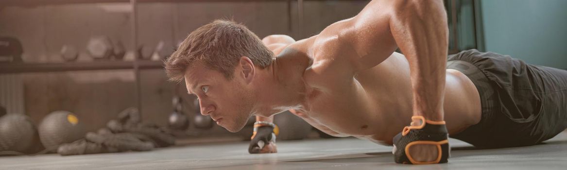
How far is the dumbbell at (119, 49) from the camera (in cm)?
444.9
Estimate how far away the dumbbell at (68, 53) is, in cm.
439.8
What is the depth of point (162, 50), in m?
4.430
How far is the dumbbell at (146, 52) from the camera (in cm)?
445.3
